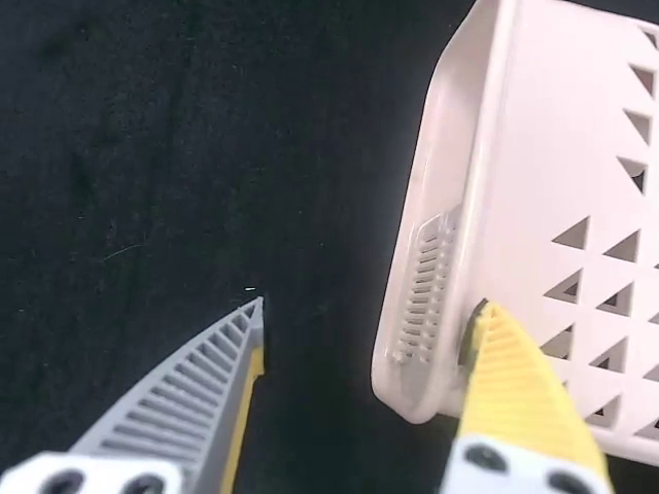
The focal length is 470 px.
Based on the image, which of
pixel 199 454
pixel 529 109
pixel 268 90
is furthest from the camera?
pixel 268 90

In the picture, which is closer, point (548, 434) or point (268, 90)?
point (548, 434)

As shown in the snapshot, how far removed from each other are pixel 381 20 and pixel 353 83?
0.03 metres

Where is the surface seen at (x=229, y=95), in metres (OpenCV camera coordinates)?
(-0.038, -0.062, 0.199)

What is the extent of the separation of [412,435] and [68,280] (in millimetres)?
150

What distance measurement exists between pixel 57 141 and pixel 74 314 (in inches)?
2.79

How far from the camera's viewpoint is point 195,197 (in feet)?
0.63

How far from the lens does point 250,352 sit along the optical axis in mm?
114

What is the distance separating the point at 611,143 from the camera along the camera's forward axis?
178mm

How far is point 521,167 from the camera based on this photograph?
17.5 centimetres

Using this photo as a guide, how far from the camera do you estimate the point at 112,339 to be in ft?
0.61

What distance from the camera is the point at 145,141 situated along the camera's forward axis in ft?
0.64

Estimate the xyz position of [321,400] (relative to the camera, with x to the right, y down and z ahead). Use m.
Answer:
(0.001, 0.064, 0.188)

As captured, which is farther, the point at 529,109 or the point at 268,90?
the point at 268,90

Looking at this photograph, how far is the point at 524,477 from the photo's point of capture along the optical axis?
0.08m

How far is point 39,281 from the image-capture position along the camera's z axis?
18.6 centimetres

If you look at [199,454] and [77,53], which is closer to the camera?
[199,454]

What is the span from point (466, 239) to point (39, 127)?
17.3 centimetres

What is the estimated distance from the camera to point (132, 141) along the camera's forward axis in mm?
194

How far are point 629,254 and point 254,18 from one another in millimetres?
178

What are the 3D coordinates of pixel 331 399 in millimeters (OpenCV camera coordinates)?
(5, 64, 188)

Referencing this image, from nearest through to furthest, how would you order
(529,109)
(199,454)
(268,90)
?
(199,454) < (529,109) < (268,90)

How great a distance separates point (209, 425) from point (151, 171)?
0.13 m
